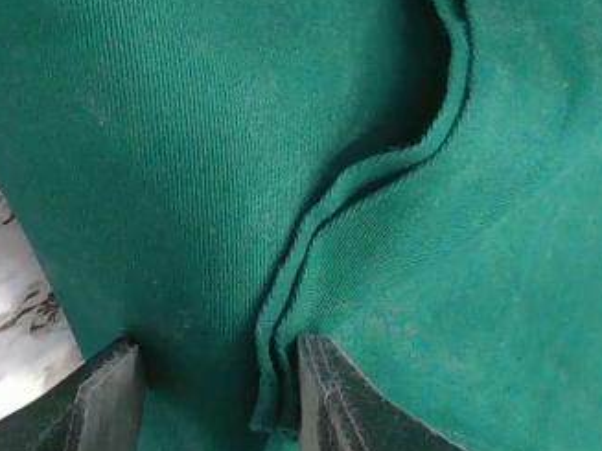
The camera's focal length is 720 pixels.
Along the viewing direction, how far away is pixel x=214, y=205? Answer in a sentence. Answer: I'd estimate 12.4cm.
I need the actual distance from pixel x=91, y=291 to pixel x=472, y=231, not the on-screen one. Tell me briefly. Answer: ~8.7cm
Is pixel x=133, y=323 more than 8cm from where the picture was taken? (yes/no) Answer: Yes
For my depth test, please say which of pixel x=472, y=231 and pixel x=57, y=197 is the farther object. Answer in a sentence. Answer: Pixel x=472, y=231 is further away.
